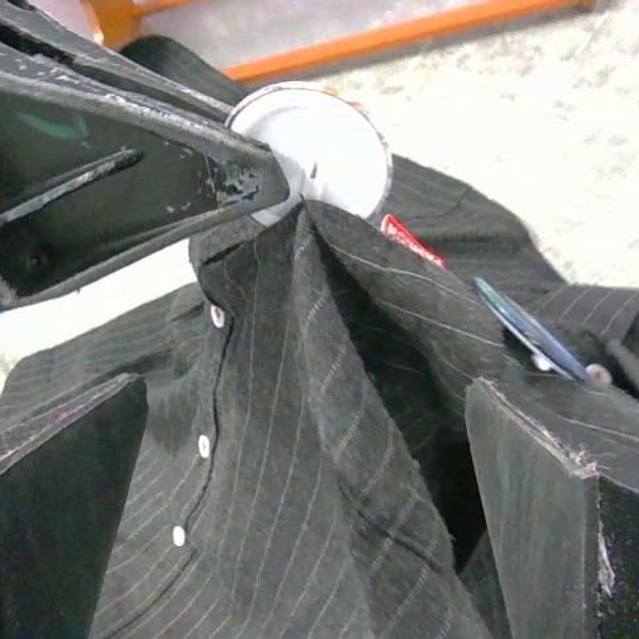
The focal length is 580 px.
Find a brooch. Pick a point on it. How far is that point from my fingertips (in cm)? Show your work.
Where the fingertips would meet: pixel (306, 389), depth ≈ 14.9 cm
Brooch: pixel (318, 140), depth ≈ 13.7 cm
Ahead = object depth − fingertip depth = 13.7 − 14.9 = -1.2 cm
Right of the fingertips ≈ 0.3 cm
Down from the fingertips ≈ -6.1 cm
Straight-line distance = √(ahead² + right² + down²) = √((-1.2)² + 0.3² + (-6.1)²) = 6.2 cm
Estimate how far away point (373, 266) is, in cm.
14.3
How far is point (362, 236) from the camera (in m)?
0.144
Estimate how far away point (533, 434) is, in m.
0.102
